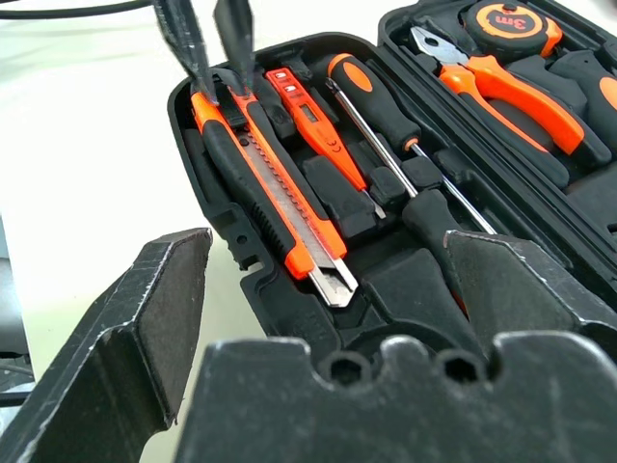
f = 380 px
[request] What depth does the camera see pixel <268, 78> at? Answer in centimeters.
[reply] 24.1 cm
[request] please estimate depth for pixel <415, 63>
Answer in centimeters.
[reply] 23.9 cm
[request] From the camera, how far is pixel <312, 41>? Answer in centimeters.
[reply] 25.5 cm
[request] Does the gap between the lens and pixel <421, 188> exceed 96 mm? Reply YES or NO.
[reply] YES
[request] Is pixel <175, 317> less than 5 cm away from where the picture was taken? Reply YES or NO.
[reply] NO
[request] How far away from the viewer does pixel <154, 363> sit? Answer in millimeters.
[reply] 64 mm
